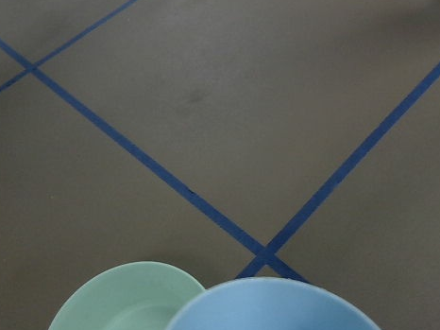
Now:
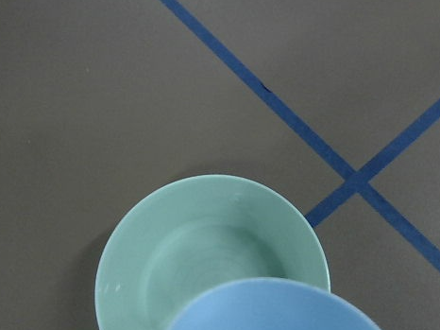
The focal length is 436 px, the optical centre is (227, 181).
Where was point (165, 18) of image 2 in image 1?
[112, 149]
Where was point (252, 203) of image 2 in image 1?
[170, 283]
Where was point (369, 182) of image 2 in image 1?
[275, 254]
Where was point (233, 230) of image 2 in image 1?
[164, 309]
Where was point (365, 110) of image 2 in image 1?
[270, 196]
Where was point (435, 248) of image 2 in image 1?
hidden
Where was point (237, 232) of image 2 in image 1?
[166, 311]
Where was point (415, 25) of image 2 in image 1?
[306, 124]
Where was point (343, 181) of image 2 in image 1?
[254, 256]
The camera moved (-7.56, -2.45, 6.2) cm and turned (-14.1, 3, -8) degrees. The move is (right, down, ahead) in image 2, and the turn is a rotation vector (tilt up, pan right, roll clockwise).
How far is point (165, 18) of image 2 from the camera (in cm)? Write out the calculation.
Match in image 1: (112, 149)
Lens distortion: small
Without the rotation = (112, 149) rotated by (14.1, -3, 8) degrees = (94, 17)
Disparity in x = 94 - 165 = -71 px
Pixels from centre = 94 - 227 = -133 px
Depth = (focal length * move right - pixels from centre * move ahead) / disparity = (436 * (-7.56) - (-133) * 6.2) / (-71) = (-3296.16 - (-824.6)) / (-71) = -2471.56 / (-71) = 34.8 cm
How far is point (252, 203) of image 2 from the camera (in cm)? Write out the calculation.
Match in image 1: (170, 283)
Lens distortion: small
Without the rotation = (170, 283) rotated by (14.1, -3, 8) degrees = (142, 164)
Disparity in x = 142 - 252 = -110 px
Pixels from centre = 142 - 227 = -85 px
Depth = (focal length * move right - pixels from centre * move ahead) / disparity = (436 * (-7.56) - (-85) * 6.2) / (-110) = (-3296.16 - (-527)) / (-110) = -2769.16 / (-110) = 25.2 cm
